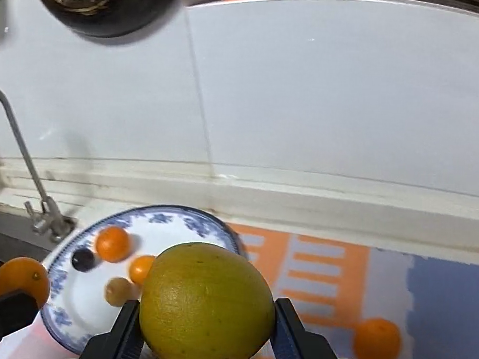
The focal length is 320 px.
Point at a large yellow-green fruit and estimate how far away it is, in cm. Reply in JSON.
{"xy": [208, 304], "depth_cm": 9.5}
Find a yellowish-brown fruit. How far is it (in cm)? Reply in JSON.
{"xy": [120, 290], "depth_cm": 28.8}
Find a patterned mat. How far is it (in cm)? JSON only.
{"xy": [464, 310], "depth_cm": 22.3}
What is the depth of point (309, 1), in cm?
22.7
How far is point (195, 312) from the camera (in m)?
0.095
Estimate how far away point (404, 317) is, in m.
0.237
